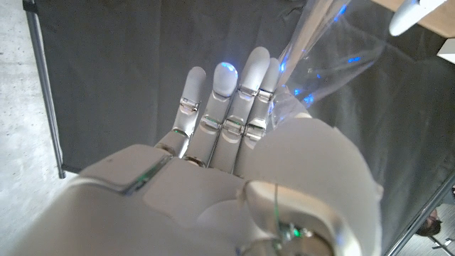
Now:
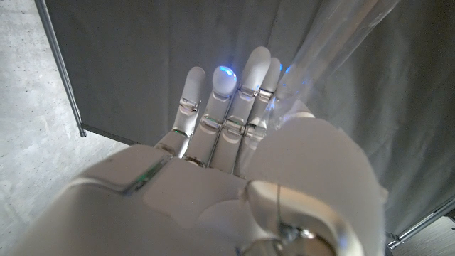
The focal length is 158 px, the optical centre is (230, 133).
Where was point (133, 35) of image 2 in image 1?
[126, 83]
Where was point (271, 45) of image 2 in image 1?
hidden
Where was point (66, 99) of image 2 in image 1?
[48, 140]
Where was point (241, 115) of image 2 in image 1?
moved
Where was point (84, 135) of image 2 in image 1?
[64, 176]
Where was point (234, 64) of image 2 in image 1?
hidden
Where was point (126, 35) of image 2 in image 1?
[120, 83]
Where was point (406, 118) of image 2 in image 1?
[362, 146]
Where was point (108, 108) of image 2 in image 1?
[94, 148]
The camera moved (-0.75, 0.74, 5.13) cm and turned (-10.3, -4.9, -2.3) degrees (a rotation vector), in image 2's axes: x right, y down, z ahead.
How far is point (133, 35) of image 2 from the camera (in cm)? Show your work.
Same point in image 1: (126, 83)
Lens distortion: small, but non-square pixels can throw off triangulation
Estimated depth ≈ 48.9 cm
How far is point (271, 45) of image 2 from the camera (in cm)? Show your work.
Same point in image 1: hidden, so can't triangulate
Estimated depth ≈ 44.1 cm
